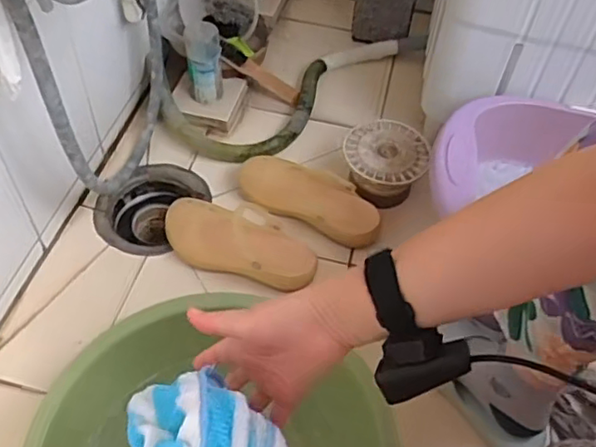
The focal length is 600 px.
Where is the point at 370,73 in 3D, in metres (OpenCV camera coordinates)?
(0.153, -0.317, 1.242)

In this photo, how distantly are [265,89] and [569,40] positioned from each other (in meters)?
0.56

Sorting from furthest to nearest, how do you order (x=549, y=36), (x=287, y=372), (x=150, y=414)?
(x=549, y=36) > (x=287, y=372) > (x=150, y=414)

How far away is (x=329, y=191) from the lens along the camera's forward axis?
3.182 feet

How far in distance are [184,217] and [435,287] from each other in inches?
21.55

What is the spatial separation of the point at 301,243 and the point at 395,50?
0.56 m

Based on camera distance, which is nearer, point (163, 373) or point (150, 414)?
point (150, 414)

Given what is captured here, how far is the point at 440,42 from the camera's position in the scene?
0.90 metres

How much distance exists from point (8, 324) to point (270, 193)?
16.58 inches

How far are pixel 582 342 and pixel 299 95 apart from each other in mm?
719

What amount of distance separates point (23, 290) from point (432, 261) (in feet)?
2.18

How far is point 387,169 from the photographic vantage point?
37.34 inches

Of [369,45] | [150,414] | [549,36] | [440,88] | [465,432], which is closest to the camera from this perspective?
[150,414]

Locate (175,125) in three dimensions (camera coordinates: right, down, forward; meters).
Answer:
(-0.214, -0.174, 1.045)

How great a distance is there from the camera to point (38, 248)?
884 mm

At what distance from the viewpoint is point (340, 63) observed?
48.91 inches

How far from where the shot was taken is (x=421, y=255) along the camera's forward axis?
1.389 ft

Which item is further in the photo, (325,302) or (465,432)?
(465,432)

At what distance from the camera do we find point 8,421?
0.75 metres

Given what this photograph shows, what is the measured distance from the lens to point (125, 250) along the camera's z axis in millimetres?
930

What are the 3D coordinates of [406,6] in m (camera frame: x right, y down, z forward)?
(0.229, -0.461, 1.240)

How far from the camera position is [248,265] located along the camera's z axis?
0.86m

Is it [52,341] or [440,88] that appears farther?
[440,88]
